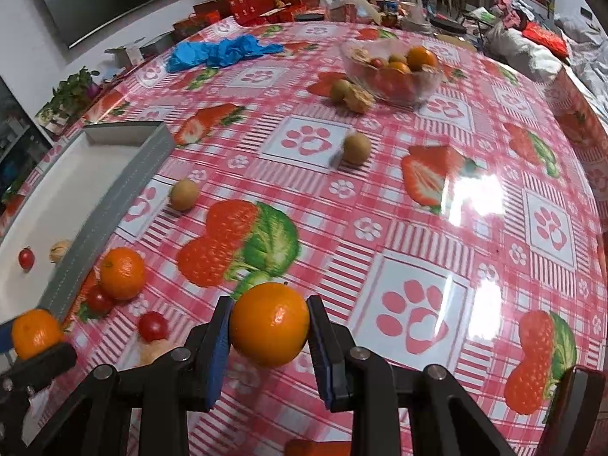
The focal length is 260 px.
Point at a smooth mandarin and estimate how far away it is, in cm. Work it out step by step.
Pixel: (270, 323)
Edge pixels: (230, 317), (308, 331)
Size in pixels = √((308 - 230)² + (331 - 317)²) = 79 px
True size ≈ 3.1 cm
Distance = focal length · true size / size in pixels = 260 · 3.1 / 79 = 10.2 cm
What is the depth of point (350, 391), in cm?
6.7
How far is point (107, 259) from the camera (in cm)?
16.6
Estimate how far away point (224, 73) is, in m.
0.361
